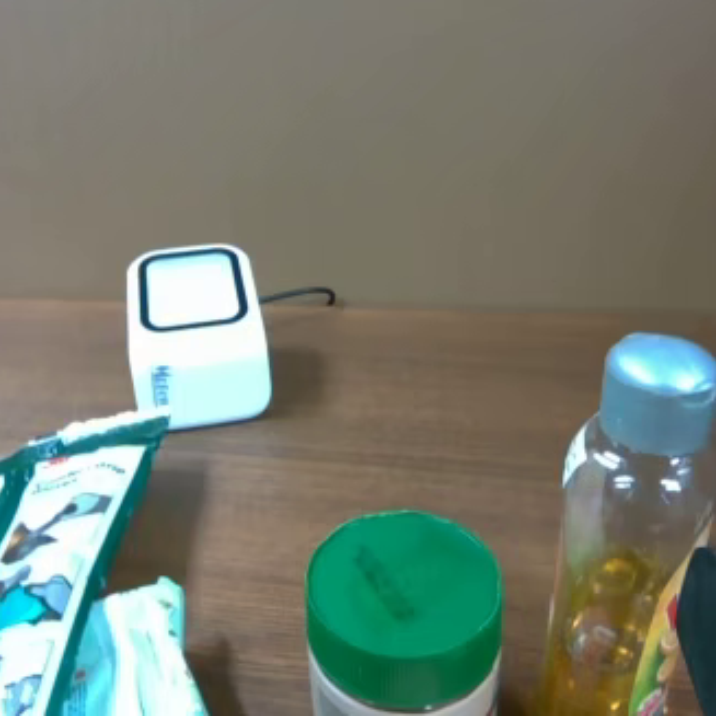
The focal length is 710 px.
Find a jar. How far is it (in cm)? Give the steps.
Location: (399, 607)
Edge pixels: (305, 613), (502, 613)
Size in pixels = 502 − 305 = 197 px
Actual size ≈ 6.1 cm
Depth = focal length × actual size ÷ size in pixels = 710 × 6.1 ÷ 197 = 22.0 cm
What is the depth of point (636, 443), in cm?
19.9
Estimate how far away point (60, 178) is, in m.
0.636
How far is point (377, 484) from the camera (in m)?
0.411
